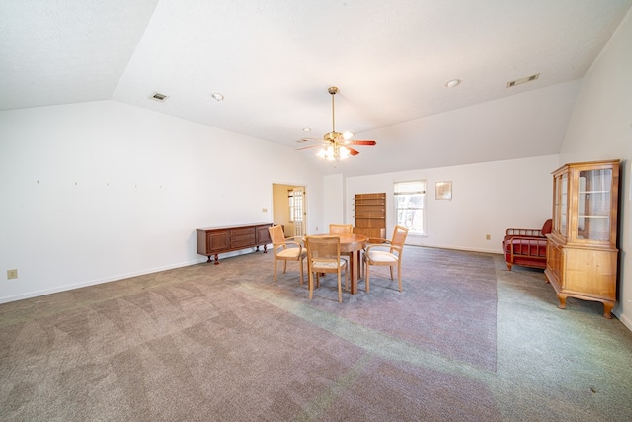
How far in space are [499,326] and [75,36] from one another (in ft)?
16.2

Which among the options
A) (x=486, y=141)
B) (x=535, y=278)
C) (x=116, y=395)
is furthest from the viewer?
(x=486, y=141)

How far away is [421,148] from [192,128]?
17.2 ft

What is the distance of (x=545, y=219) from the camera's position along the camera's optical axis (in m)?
4.84

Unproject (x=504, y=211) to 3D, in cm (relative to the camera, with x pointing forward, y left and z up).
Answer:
(523, -443, -2)

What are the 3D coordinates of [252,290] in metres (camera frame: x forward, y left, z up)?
(3.28, 0.94, -1.17)

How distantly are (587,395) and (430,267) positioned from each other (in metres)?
2.93

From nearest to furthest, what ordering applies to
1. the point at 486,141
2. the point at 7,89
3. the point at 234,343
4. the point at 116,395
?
1. the point at 116,395
2. the point at 234,343
3. the point at 7,89
4. the point at 486,141

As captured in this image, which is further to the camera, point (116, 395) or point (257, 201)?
point (257, 201)

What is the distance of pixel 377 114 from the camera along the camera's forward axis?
4.25 m

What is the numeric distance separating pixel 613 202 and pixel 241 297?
14.4 feet

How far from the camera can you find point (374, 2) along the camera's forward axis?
190 cm

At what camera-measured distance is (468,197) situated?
5.66 meters

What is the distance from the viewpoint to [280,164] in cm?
650

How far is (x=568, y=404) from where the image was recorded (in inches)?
53.6

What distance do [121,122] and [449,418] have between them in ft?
18.0

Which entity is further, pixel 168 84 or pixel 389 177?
pixel 389 177

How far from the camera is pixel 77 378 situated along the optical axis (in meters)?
1.64

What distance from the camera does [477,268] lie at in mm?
4160

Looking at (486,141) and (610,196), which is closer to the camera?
(610,196)

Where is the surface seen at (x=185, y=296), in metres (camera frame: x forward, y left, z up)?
(3.06, 1.80, -1.18)

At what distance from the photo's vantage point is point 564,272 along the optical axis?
2.56m

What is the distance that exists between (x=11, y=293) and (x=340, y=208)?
23.2 ft
